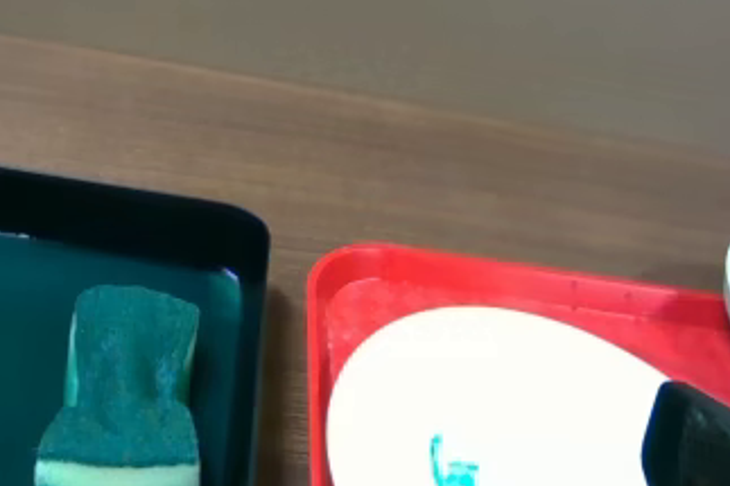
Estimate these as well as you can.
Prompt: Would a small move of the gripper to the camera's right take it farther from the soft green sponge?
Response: Yes

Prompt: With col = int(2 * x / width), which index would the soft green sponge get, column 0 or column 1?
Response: Column 0

